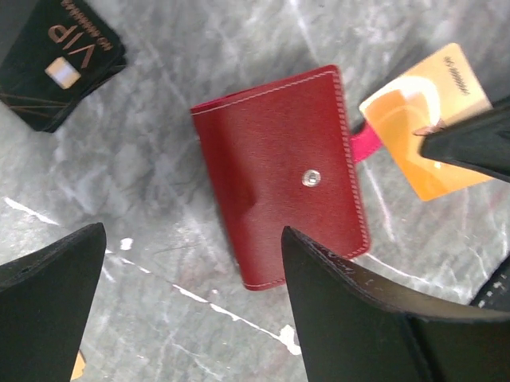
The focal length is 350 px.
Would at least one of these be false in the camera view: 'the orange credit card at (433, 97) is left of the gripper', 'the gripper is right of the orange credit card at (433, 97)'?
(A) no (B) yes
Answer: (B) yes
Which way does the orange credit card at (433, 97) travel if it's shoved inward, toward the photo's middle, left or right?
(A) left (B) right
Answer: (A) left
